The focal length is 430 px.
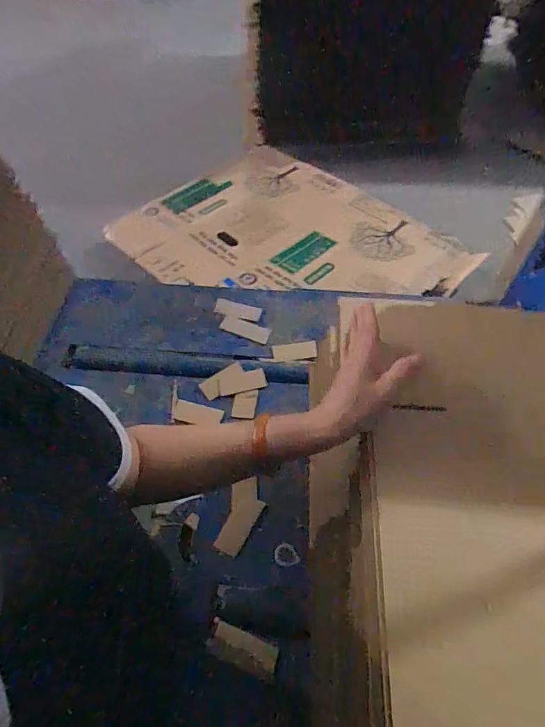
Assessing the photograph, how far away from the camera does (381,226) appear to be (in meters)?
1.682

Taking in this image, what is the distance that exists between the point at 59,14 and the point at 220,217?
777mm

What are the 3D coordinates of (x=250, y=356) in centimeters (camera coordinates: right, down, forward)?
(-3.8, -1.1, 73.7)

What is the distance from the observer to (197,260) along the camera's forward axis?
1682 millimetres

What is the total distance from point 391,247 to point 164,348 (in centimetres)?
119.9

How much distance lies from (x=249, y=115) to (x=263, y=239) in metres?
0.447

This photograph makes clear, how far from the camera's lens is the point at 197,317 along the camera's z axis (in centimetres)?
77.9

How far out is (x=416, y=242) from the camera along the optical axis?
1644mm

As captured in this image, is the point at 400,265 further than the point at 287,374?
Yes

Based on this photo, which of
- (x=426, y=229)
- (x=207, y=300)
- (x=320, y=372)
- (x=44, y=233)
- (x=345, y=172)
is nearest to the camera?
(x=320, y=372)

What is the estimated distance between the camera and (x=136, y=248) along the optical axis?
1.649 m

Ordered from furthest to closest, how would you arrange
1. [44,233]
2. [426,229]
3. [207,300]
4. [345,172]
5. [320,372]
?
[345,172], [426,229], [44,233], [207,300], [320,372]

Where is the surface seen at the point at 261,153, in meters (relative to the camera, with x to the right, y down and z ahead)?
(-0.043, -0.835, 1.710)

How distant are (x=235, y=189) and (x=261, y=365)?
1237 mm

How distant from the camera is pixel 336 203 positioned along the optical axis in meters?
1.733

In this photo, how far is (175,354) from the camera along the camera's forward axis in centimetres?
74.0

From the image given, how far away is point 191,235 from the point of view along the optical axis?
1718 mm

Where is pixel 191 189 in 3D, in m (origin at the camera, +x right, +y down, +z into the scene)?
(-0.327, -0.703, 1.732)

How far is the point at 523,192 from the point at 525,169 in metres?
0.092

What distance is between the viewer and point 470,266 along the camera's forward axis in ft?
5.271

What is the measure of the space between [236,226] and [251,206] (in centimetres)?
9.8

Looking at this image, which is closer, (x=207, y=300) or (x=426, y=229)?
(x=207, y=300)

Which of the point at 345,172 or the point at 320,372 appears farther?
the point at 345,172
